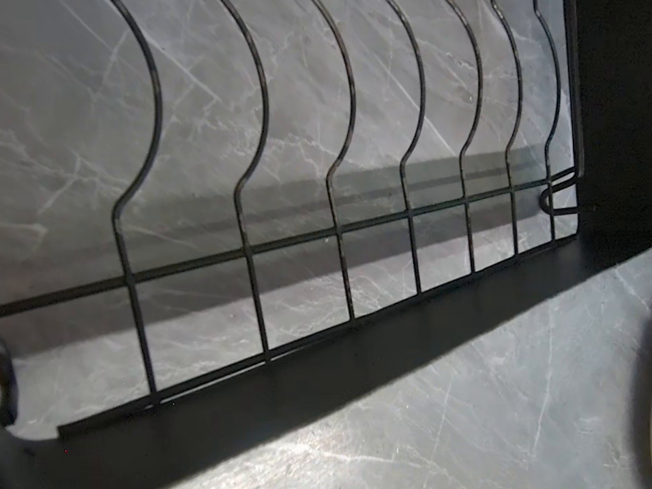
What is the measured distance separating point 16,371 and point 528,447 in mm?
272

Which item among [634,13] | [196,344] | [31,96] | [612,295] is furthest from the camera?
[612,295]

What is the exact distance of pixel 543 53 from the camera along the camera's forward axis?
274 mm

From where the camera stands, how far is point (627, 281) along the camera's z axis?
347 mm

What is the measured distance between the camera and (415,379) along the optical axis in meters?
0.22

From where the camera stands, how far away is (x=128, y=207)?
15.1 cm

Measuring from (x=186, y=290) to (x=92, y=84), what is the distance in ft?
0.21

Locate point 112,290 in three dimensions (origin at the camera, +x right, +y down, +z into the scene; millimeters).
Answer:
(-67, 14, 147)

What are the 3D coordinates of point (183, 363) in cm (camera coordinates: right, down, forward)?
(-4.9, 3.9, 15.8)

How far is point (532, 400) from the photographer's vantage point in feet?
0.90

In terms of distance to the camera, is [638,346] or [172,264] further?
[638,346]

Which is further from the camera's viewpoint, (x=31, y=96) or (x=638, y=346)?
(x=638, y=346)

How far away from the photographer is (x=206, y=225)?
0.534 ft

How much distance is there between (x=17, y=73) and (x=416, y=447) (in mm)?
208

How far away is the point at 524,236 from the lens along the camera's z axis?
0.873 ft

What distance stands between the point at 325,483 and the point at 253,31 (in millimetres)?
170

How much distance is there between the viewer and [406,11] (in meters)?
0.21
